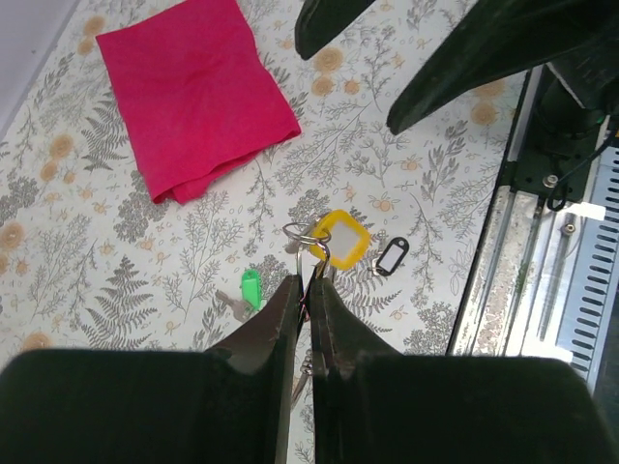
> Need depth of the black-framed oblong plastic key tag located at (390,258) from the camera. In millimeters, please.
414 mm.
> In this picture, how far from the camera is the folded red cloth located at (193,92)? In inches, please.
19.8 in.
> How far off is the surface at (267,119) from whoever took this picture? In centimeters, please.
47.4 cm.
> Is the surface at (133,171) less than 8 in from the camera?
No.
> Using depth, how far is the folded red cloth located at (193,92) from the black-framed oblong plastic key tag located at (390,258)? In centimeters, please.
33.9 cm.
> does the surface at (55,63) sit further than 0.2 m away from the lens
Yes.
